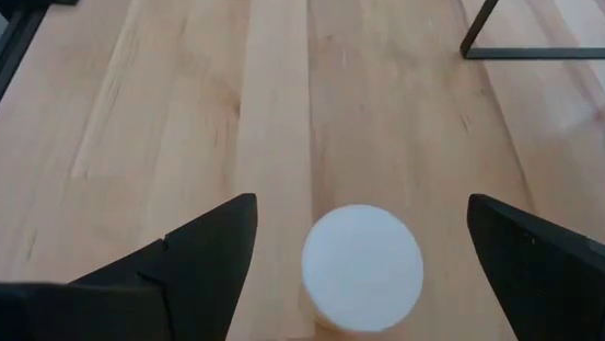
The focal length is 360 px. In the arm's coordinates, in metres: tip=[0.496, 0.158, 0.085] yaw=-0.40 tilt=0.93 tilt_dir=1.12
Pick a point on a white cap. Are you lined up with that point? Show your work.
White cap: at (362, 268)
Where the gripper would land, going straight down: (356, 233)
Gap right in the picture ≈ 0.002 m
Gap up in the picture ≈ -0.012 m
Picture right, in the arm's axes = (cos(yaw), sin(yaw)) = (cos(-0.40), sin(-0.40)) = (0.921, -0.389)
Picture up, in the arm's axes = (-sin(yaw), cos(yaw)) = (0.389, 0.921)
Move = gap right × picture right + gap up × picture up = 0.002 × (0.921, -0.389) + (-0.012) × (0.389, 0.921) = (-0.003, -0.012) m
New position = tip + move = (0.496, 0.158) + (-0.003, -0.012) = (0.493, 0.146) m
Length of the move = √((-0.003)² + (-0.012)²) = 0.012 m
Lined up (within 0.02 m)? 0.012 < 0.02, so yes
